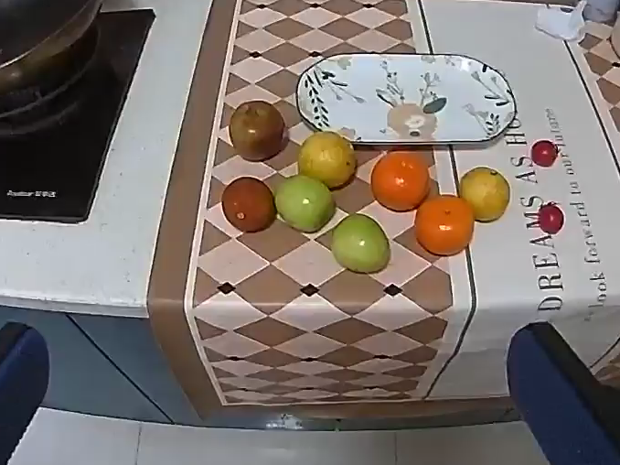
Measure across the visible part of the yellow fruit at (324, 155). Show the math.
Actual span: about 6.3 cm
Edges: (302, 144), (354, 171)
Span in the image = sqrt((354 - 302)^2 + (171 - 144)^2) = 59 px
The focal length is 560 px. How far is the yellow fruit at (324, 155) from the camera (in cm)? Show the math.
Depth = focal length * actual span / span in the image = 560 * 6.3 / 59 = 59.8 cm
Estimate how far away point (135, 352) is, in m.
0.693
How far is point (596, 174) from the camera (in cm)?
61.7
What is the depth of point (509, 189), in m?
0.580
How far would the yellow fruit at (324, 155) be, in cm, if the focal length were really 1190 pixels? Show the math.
Depth = focal length * actual span / span in the image = 1190 * 6.3 / 59 = 127.1 cm
